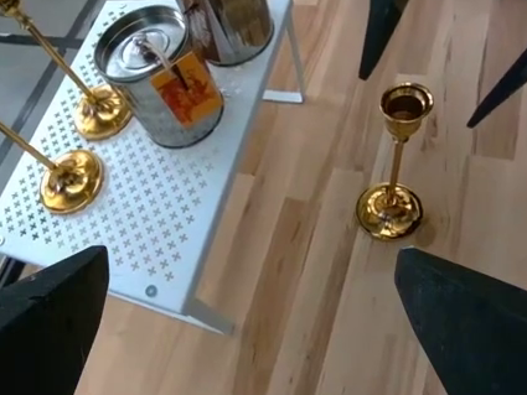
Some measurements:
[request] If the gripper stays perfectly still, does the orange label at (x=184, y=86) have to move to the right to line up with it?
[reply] Yep
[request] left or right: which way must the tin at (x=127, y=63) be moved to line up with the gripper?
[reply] Right
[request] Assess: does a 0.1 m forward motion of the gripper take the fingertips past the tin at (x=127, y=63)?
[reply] Nope
